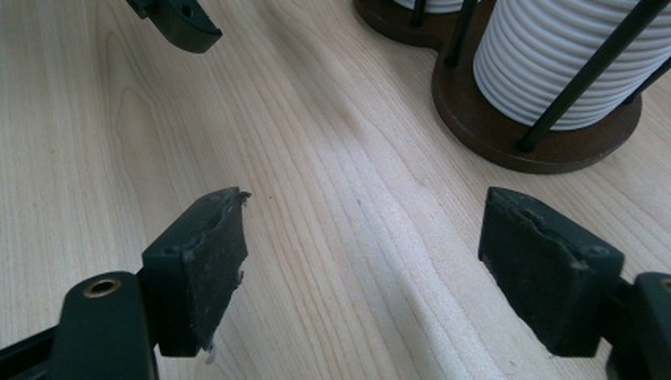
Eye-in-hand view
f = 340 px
From this vantage point, how far off is the surface at (355, 255)?
A: 16.3 cm
B: 30.5 cm
A: 16.3 cm
From this vantage point, how far off is the surface at (285, 258)?
A: 7.6 cm
B: 16.4 cm
B: 16.4 cm
From this vantage point, how far off is the surface at (667, 208)?
A: 16.4 cm
B: 46.2 cm
C: 23.2 cm
D: 32.7 cm
A: 16.4 cm
From this vantage point, how far off is the surface at (551, 338)?
A: 3.9 cm
B: 7.2 cm
C: 2.2 cm
B: 7.2 cm
From this vantage point, how far off is the surface at (377, 339)?
A: 7.6 cm
B: 14.7 cm
B: 14.7 cm
From this vantage point, how far off is the surface at (386, 219)?
A: 4.6 cm
B: 2.4 cm
C: 8.8 cm
D: 17.0 cm
D: 17.0 cm
Find the depth of the surface at (523, 75).
A: 32.5 cm
B: 15.5 cm
B: 15.5 cm
Work out how far the surface at (355, 255) is from the surface at (377, 339).
A: 1.8 cm
B: 3.8 cm
C: 7.7 cm
D: 0.9 cm
B: 3.8 cm
